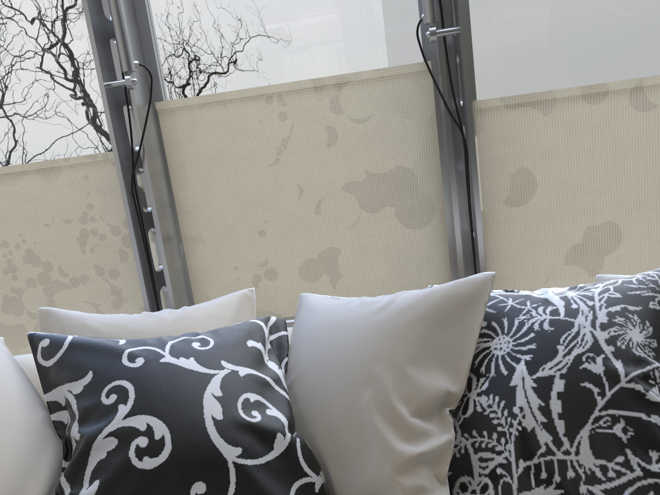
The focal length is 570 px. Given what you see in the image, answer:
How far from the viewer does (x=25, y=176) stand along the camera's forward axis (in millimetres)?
2875

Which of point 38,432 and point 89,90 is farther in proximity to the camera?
point 89,90

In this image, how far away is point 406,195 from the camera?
266cm

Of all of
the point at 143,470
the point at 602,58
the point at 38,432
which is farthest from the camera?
the point at 602,58

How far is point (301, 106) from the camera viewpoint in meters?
2.63

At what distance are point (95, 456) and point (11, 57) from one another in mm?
2524

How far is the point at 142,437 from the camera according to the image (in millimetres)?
1015

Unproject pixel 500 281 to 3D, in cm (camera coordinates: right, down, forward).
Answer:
(81, 16, 270)

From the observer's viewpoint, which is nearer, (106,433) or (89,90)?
(106,433)

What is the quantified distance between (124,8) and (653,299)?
242 cm

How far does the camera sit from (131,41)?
260 cm

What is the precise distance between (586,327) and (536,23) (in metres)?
1.83

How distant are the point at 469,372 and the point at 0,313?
278 centimetres

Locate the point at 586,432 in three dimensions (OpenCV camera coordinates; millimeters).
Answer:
(461, 333, 1026)

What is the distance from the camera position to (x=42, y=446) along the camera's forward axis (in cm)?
105

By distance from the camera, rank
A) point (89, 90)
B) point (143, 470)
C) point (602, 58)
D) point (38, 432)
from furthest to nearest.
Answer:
point (89, 90) → point (602, 58) → point (38, 432) → point (143, 470)

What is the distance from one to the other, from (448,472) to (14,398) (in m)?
0.85

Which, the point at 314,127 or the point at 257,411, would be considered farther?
the point at 314,127

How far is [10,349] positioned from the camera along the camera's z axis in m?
3.11

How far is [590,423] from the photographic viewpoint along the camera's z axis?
1028mm

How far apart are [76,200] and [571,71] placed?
2.43 metres

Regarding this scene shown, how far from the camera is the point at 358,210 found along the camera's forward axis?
2708 mm

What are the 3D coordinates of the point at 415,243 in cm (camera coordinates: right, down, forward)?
(40, -2, 271)
